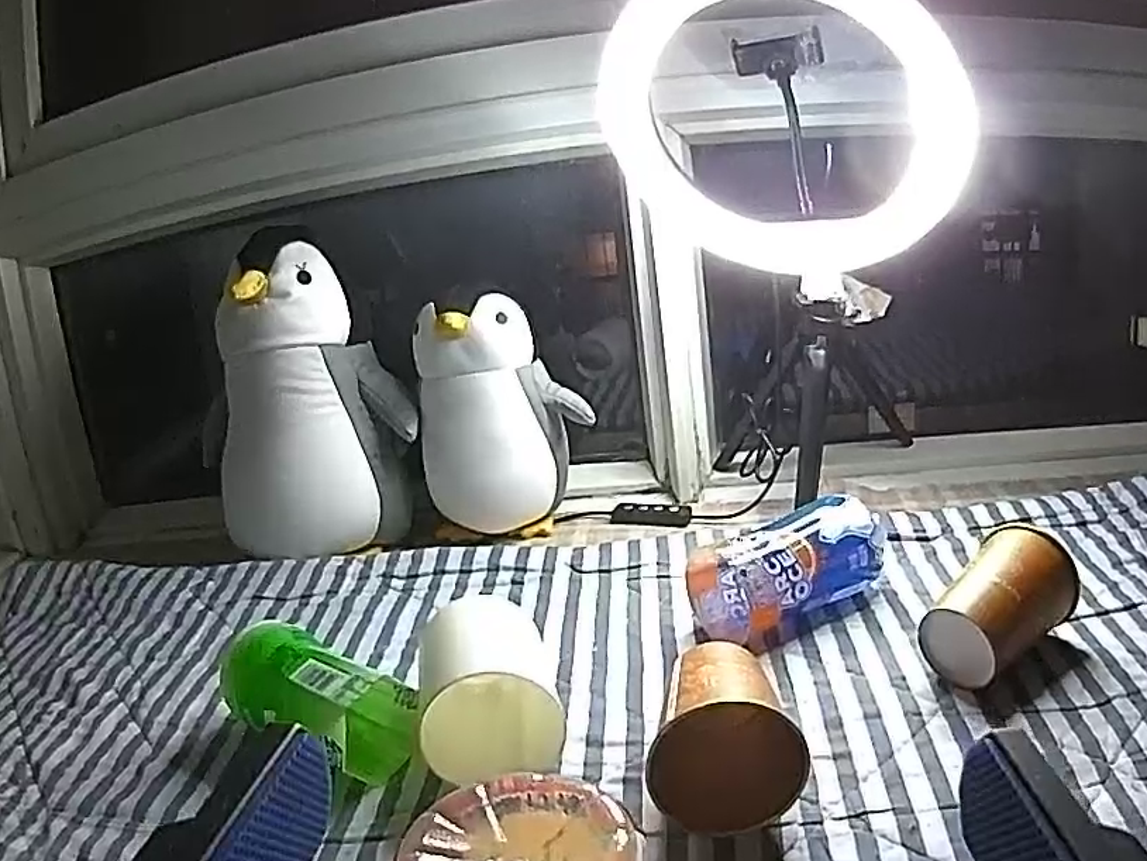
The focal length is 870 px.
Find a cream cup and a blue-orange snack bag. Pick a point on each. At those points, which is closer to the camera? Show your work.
Cream cup: at (488, 692), depth ≈ 41.5 cm
Blue-orange snack bag: at (788, 572), depth ≈ 53.3 cm
Depths: 41.5 < 53.3
Answer: cream cup
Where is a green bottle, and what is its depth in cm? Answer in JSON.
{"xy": [323, 699], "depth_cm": 43.2}
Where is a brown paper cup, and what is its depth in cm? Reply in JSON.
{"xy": [724, 739], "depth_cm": 37.8}
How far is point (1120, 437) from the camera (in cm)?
79.6
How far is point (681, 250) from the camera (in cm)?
73.4
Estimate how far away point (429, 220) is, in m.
0.773
